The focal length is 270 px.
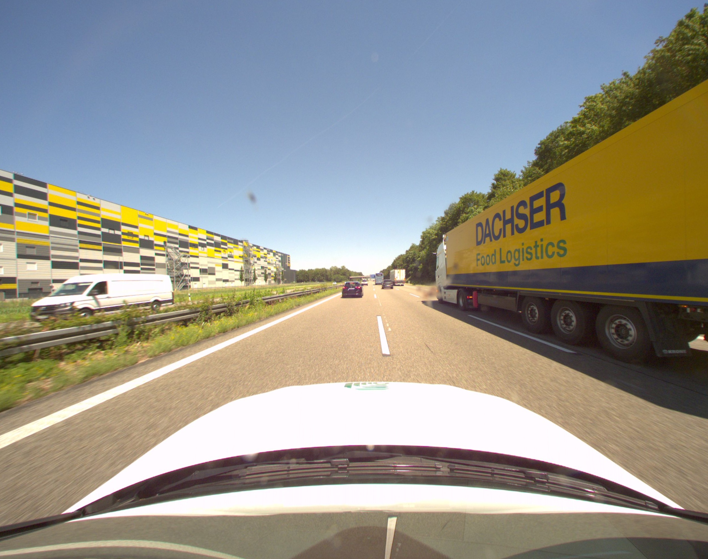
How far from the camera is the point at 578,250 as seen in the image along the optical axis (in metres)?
5.52

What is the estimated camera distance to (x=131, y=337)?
732 cm

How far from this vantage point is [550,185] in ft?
20.8

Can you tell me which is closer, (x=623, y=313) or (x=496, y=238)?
(x=623, y=313)

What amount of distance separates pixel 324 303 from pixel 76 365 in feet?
44.2

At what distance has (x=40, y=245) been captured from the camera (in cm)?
6822

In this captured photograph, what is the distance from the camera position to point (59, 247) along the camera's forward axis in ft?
238

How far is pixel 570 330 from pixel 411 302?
11.9 metres

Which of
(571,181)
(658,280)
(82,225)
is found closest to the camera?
(658,280)

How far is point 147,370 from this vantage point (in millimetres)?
5005

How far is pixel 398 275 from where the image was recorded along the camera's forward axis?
6293 centimetres

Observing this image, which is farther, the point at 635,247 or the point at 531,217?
the point at 531,217

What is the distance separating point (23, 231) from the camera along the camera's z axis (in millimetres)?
65225

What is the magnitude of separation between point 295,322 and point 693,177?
9865 millimetres

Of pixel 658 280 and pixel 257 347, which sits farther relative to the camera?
pixel 257 347

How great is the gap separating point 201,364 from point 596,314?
764 cm

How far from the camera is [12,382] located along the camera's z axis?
14.0 feet

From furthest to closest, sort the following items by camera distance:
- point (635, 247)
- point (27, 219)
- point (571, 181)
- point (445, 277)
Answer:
point (27, 219)
point (445, 277)
point (571, 181)
point (635, 247)

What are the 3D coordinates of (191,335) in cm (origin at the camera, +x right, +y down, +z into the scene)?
(-422, 144, 732)

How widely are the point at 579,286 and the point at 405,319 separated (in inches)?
225

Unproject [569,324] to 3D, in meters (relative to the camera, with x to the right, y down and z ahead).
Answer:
(4.77, 0.97, 5.92)

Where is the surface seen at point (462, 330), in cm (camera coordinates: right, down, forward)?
(313, 144, 782)

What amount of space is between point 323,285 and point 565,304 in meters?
30.0
